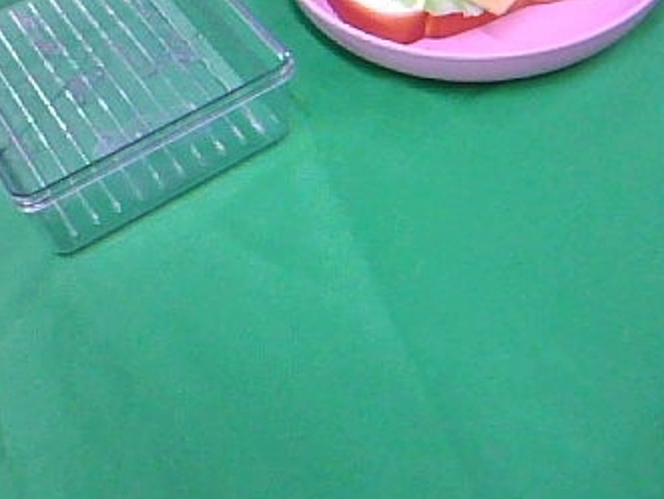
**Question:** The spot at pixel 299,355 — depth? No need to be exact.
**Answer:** I'd estimate 0.40m.

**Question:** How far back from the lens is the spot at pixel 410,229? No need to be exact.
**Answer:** Approximately 0.43m.

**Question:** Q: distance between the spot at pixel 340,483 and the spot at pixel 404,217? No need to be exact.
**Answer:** Estimated: 0.12m.

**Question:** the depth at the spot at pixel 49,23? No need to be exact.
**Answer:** It's 0.53m away.

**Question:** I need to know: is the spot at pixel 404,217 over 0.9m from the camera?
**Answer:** No

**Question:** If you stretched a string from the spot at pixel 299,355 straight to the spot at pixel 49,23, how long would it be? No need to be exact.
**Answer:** Estimated: 0.25m.

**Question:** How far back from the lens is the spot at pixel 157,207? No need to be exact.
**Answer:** 0.45m or so.

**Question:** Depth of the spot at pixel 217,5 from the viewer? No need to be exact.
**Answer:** Roughly 0.47m.

